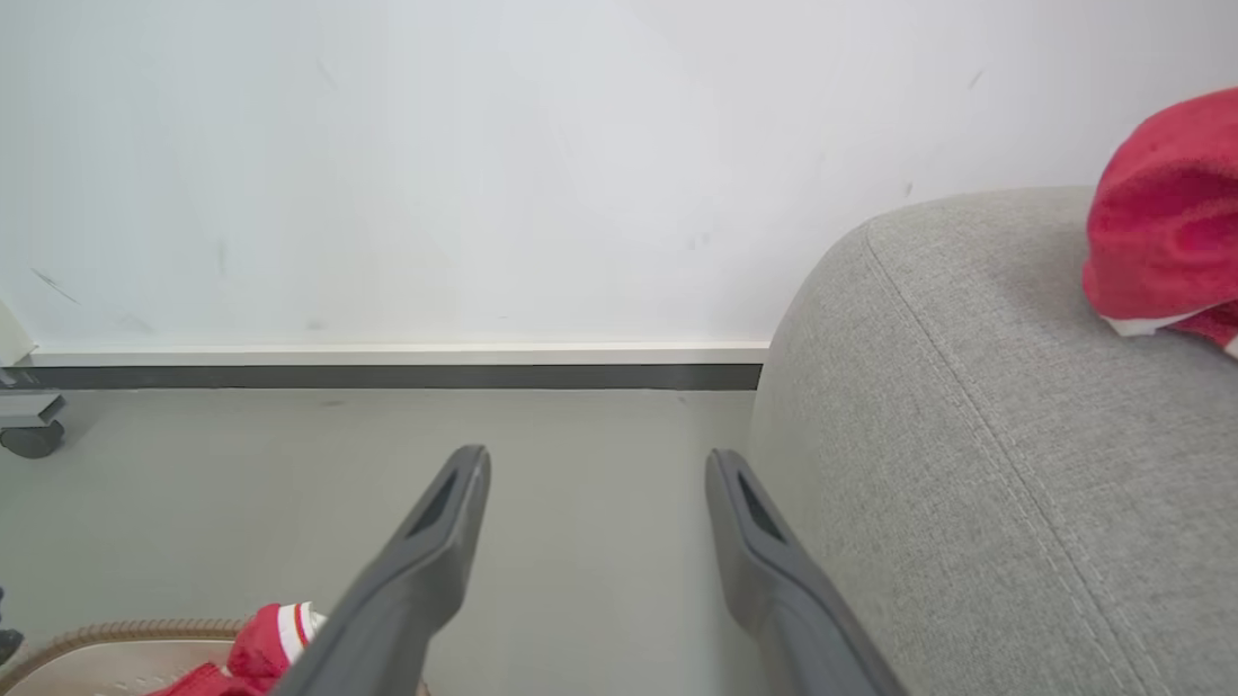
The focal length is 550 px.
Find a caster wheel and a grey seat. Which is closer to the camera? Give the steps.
Caster wheel: at (32, 443), depth ≈ 67.4 cm
Grey seat: at (1042, 479), depth ≈ 17.1 cm
Comparison: 17.1 < 67.4
Answer: grey seat
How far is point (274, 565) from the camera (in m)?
0.555
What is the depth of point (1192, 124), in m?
0.158
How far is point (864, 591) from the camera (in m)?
0.218
